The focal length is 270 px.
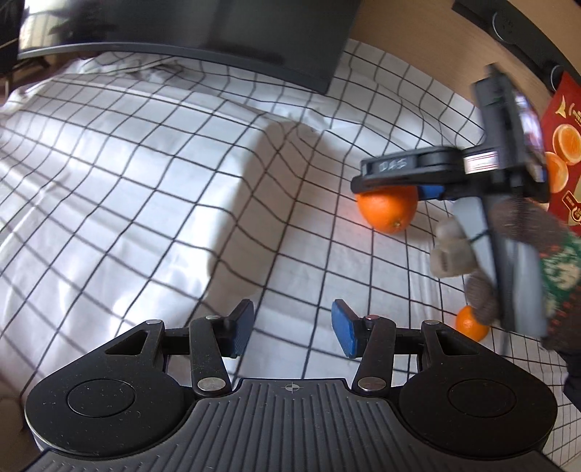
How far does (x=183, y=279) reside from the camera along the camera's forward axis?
0.187 meters

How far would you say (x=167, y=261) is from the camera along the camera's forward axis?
19.6 cm

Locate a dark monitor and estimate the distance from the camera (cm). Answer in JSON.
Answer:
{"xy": [203, 32], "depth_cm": 27.2}

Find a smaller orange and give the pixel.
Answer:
(469,322)

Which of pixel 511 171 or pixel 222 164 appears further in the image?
pixel 222 164

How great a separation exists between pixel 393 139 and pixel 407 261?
0.209 m

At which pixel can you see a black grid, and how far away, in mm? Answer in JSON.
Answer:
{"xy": [152, 189], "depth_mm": 229}

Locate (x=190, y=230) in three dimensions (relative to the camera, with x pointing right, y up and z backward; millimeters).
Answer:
(-81, 8, -212)

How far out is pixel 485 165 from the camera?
13.7cm

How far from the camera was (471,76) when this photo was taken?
1.079 feet

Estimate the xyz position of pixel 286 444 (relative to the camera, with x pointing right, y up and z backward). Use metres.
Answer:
(-0.001, -0.041, -0.043)

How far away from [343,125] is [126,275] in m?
0.348

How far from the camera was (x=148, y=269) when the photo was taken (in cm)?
18.9

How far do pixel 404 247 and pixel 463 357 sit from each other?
0.830ft

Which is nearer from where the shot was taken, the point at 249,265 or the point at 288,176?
the point at 249,265

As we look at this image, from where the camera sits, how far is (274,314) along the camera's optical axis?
8.14 inches

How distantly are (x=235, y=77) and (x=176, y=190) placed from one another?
0.269 meters

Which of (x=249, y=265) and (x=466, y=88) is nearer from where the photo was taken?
(x=249, y=265)

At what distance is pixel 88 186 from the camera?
0.219 m

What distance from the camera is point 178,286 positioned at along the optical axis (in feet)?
0.601
